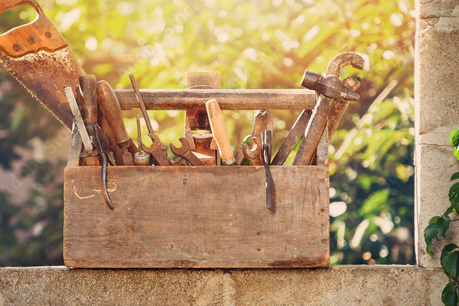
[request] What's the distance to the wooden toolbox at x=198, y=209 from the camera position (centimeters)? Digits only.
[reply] 114.5
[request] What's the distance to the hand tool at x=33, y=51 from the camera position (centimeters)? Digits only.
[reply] 120.7
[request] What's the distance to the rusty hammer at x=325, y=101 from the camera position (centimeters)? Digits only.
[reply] 120.2
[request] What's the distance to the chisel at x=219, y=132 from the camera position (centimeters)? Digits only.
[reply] 115.3
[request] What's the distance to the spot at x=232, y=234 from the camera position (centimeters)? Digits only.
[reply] 114.4
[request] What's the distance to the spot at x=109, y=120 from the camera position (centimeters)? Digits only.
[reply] 117.9
